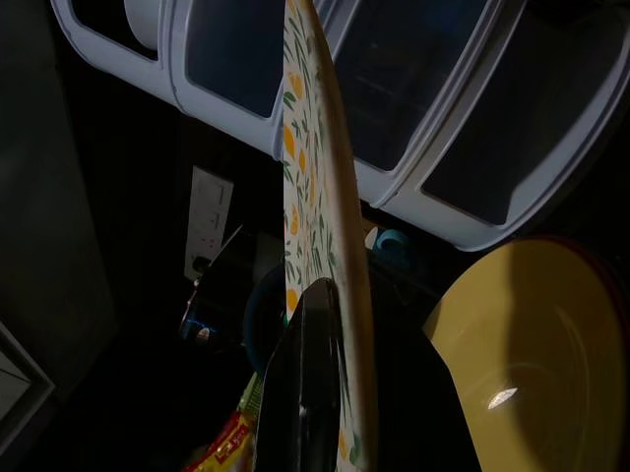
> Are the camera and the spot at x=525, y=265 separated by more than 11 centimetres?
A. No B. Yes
B.
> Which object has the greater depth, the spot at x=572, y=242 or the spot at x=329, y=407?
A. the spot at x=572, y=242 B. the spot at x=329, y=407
A.
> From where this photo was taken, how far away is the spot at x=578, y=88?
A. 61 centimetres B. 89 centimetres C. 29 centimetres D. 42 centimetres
C.
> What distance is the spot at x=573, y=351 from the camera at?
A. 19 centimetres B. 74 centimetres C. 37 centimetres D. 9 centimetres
A.
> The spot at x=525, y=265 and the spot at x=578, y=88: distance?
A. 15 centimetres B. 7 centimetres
A.
